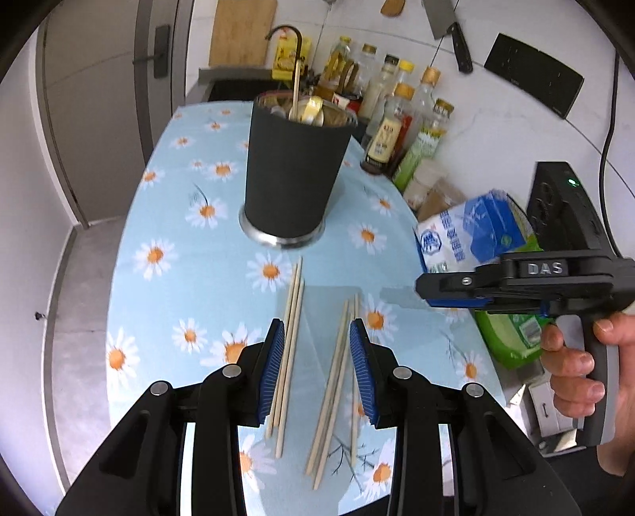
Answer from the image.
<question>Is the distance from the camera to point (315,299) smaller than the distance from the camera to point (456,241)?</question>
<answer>yes</answer>
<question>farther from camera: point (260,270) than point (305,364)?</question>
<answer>yes</answer>
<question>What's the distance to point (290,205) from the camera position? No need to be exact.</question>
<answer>26 centimeters</answer>
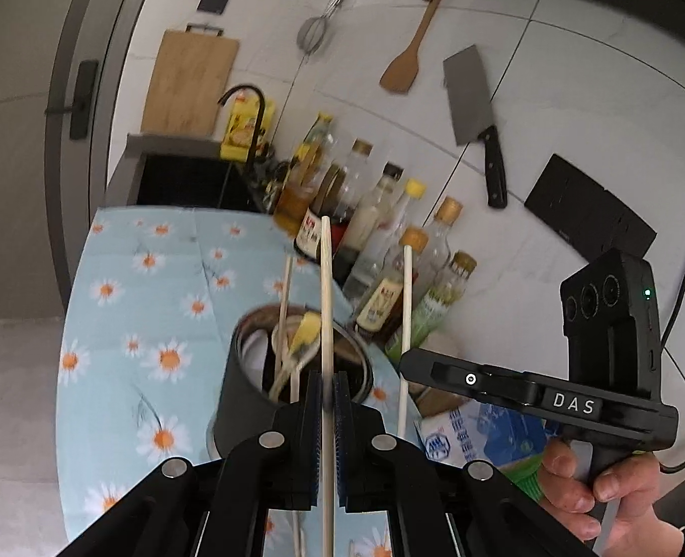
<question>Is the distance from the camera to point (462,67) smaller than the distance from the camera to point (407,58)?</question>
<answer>yes</answer>
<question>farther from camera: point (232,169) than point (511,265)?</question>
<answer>yes</answer>
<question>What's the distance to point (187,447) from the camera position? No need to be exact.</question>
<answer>25 centimeters</answer>
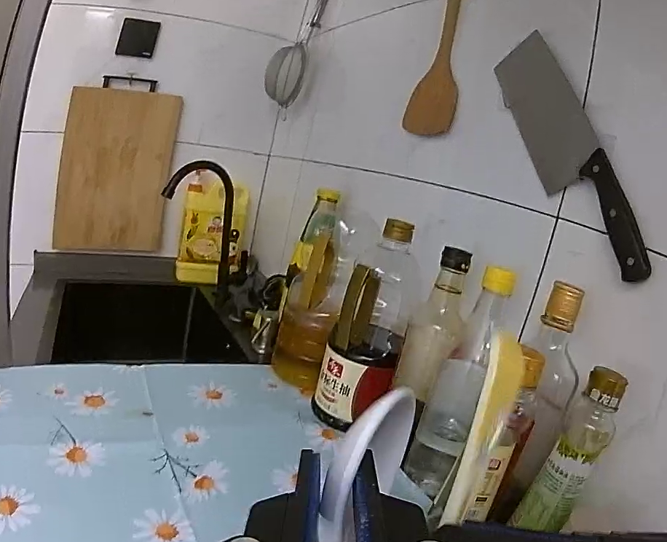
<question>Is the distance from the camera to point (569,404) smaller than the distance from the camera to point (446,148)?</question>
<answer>yes</answer>
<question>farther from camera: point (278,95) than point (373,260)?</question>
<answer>yes</answer>
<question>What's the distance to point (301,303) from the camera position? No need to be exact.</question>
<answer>60 centimeters</answer>
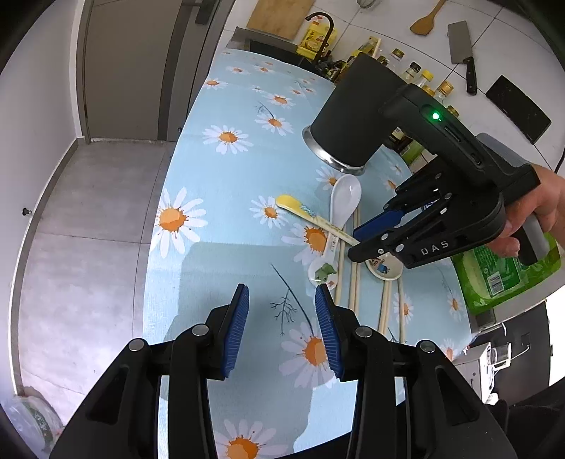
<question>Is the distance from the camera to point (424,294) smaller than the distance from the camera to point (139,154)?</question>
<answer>yes</answer>
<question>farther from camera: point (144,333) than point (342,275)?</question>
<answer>no</answer>
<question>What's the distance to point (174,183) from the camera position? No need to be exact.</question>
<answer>18 centimeters</answer>
